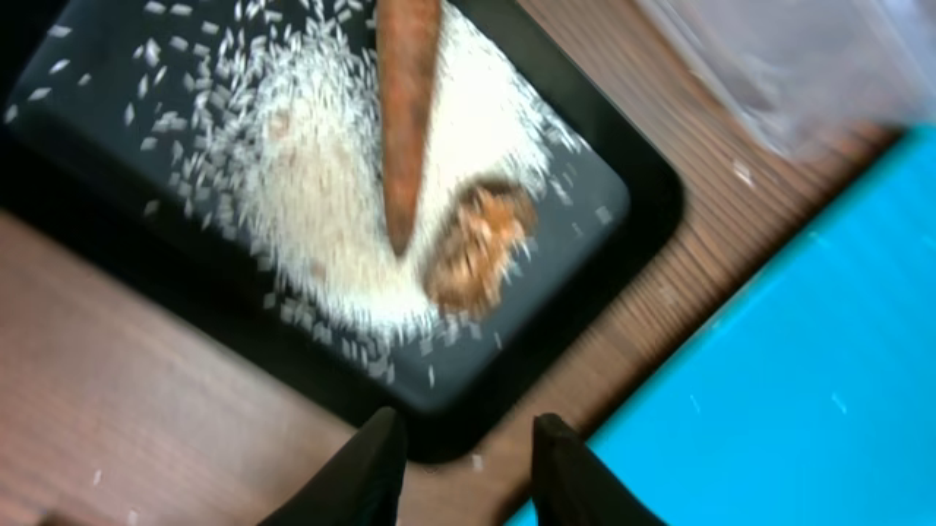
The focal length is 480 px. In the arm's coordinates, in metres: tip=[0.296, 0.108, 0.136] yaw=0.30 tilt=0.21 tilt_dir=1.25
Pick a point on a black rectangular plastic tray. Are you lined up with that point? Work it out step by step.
Black rectangular plastic tray: at (85, 196)
Spot straight below the gripper: (431, 250)
Offset right in the image ≈ -0.156 m
Offset up in the image ≈ 0.026 m
Image right, in the arm's axes = (cos(yaw), sin(yaw)) = (cos(0.30), sin(0.30)) = (0.955, 0.296)
Image up, in the arm's axes = (-sin(yaw), cos(yaw)) = (-0.296, 0.955)
Move = offset right · image right + offset up · image up = -0.156 · (0.955, 0.296) + 0.026 · (-0.296, 0.955) = (-0.157, -0.021) m
Goal = tip + move = (0.296, 0.108) + (-0.157, -0.021) = (0.139, 0.087) m
Length of the move = √((-0.157)² + (-0.021)²) = 0.158 m
Lined up (within 0.02 m)? 0.158 ≥ 0.02, so no
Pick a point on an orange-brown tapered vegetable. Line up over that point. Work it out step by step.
Orange-brown tapered vegetable: at (404, 59)
Spot straight below the gripper: (431, 250)
Offset right in the image ≈ -0.011 m
Offset up in the image ≈ 0.084 m
Image right, in the arm's axes = (cos(yaw), sin(yaw)) = (cos(0.30), sin(0.30)) = (0.955, 0.296)
Image up, in the arm's axes = (-sin(yaw), cos(yaw)) = (-0.296, 0.955)
Move = offset right · image right + offset up · image up = -0.011 · (0.955, 0.296) + 0.084 · (-0.296, 0.955) = (-0.035, 0.077) m
Goal = tip + move = (0.296, 0.108) + (-0.035, 0.077) = (0.261, 0.185) m
Length of the move = √((-0.035)² + 0.077²) = 0.085 m
Lined up already (within 0.02 m)? 0.085 ≥ 0.02, so no
